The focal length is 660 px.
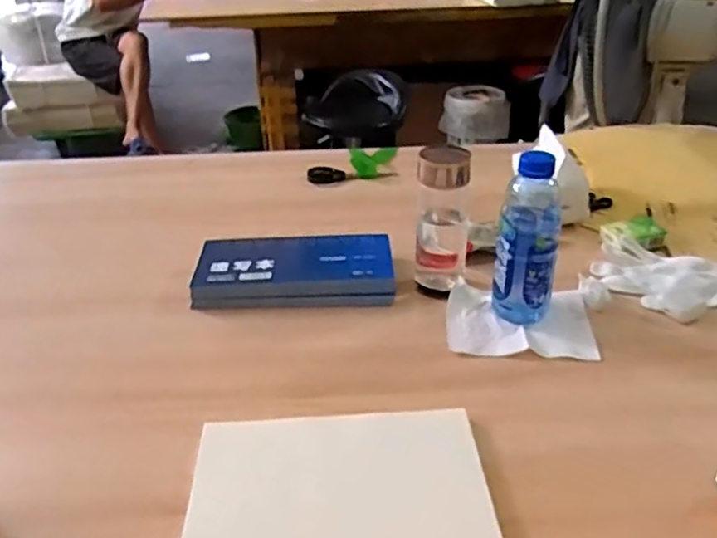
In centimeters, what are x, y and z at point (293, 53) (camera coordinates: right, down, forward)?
(-24.8, -81.9, 252.0)

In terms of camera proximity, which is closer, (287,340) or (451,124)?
(287,340)

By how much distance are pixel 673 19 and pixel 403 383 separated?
102.7 centimetres

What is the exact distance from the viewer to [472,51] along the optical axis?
251.2cm

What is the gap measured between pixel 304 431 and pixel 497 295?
0.30 metres

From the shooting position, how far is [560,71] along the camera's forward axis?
2340 millimetres

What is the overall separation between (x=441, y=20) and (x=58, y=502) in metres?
2.23

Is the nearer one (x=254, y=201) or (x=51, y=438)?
(x=51, y=438)

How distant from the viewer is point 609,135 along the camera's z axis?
1.24 m

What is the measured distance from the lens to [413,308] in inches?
33.12

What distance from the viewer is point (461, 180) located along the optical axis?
31.25 inches

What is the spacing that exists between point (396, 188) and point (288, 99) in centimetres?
158.7

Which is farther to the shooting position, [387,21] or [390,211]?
[387,21]

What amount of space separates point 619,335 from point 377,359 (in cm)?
28.7

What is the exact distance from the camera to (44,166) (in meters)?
1.15

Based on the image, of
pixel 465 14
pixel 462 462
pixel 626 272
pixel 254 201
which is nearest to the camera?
pixel 462 462

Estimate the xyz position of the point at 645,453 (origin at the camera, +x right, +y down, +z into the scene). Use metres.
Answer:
(0.268, 0.172, 0.619)

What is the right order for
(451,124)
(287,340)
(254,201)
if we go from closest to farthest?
(287,340), (254,201), (451,124)

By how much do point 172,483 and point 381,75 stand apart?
70.77 inches

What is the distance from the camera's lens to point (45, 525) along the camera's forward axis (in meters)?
0.57

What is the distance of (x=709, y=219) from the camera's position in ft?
3.19

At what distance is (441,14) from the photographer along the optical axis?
2.46 m

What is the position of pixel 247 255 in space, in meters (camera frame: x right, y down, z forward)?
(-0.148, -0.018, 0.888)
